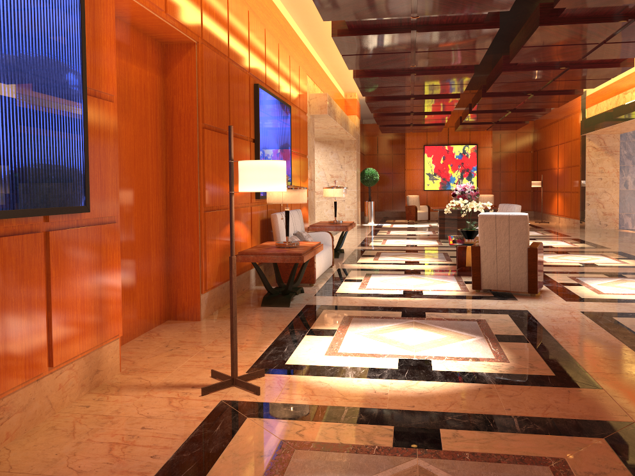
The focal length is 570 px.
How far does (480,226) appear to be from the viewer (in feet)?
21.6

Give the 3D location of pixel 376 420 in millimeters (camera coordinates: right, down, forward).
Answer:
(318, 987, 3130)

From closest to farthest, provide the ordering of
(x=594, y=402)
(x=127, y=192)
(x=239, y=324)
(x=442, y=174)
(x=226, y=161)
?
(x=594, y=402) < (x=127, y=192) < (x=239, y=324) < (x=226, y=161) < (x=442, y=174)

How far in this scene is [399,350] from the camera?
443 centimetres

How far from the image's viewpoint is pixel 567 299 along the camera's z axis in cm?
637

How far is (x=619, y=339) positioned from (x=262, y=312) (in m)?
3.24

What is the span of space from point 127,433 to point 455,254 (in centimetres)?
839

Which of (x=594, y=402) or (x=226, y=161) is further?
(x=226, y=161)

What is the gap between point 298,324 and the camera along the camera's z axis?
5292mm

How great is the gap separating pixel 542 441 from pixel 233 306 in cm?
190

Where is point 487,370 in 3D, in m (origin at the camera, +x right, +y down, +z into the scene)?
(1.17, 0.91, 3.93)

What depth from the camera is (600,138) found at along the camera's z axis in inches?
636

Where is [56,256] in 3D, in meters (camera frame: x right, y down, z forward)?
(-1.45, 0.10, 3.16)

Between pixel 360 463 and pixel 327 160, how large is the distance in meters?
15.2

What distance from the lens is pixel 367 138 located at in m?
24.1

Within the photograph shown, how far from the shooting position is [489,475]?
2.53m

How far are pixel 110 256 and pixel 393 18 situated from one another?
4906 millimetres

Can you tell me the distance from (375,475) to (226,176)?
13.4 feet

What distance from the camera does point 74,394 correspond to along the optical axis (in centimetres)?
344

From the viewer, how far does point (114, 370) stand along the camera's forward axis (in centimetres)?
390

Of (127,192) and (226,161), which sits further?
(226,161)

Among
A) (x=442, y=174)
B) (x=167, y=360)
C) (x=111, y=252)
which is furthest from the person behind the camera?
(x=442, y=174)
